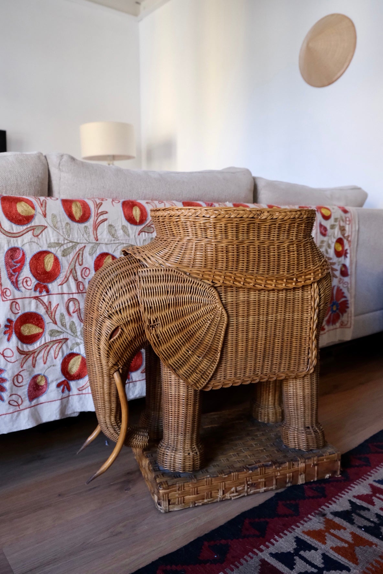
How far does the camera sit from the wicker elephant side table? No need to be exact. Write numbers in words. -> One hundred twenty-seven centimetres
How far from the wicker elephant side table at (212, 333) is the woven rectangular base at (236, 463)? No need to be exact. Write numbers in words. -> Thirty centimetres
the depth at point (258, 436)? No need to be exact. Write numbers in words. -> One hundred forty-nine centimetres
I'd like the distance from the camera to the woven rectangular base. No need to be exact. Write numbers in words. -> One hundred thirty-seven centimetres
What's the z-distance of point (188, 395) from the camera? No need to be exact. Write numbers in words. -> One hundred thirty centimetres
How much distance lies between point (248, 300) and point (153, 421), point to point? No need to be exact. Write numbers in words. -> Thirty-eight centimetres
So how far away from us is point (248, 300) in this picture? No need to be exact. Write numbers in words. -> One hundred twenty-nine centimetres
